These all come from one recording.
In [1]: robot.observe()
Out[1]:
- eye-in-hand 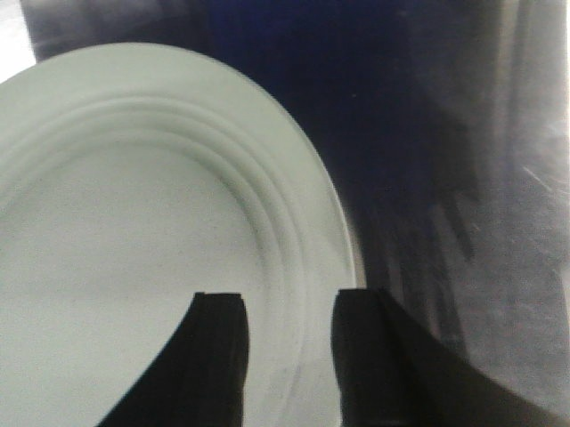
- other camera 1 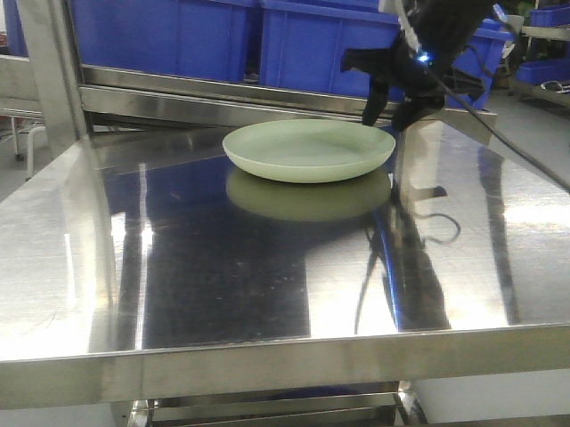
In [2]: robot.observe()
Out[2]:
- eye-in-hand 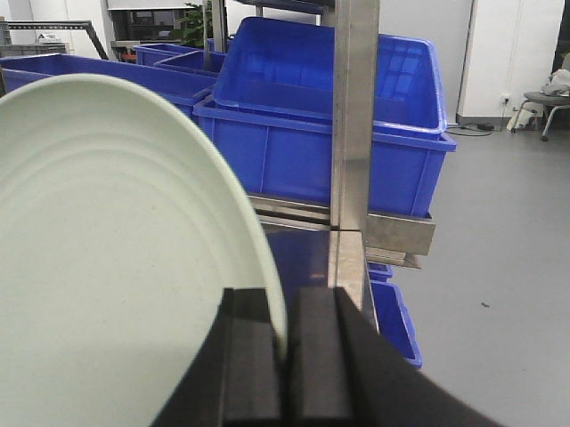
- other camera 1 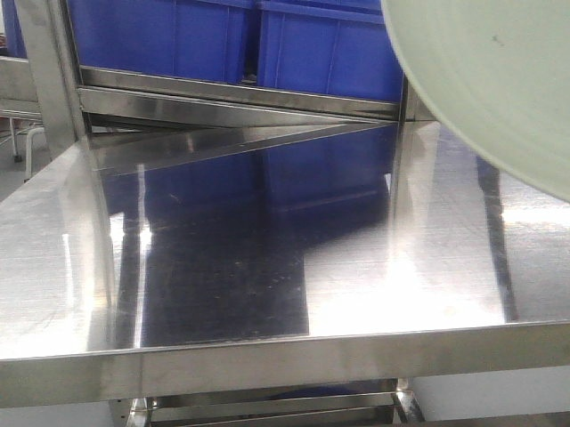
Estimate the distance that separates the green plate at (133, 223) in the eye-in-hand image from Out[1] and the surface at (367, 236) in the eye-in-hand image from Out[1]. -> 104 millimeters
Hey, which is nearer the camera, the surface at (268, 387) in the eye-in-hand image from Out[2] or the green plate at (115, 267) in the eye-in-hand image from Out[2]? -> the surface at (268, 387) in the eye-in-hand image from Out[2]
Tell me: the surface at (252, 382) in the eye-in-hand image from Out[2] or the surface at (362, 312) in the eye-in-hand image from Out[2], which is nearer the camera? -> the surface at (252, 382) in the eye-in-hand image from Out[2]
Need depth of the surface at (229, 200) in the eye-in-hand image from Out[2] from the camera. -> 135 millimeters
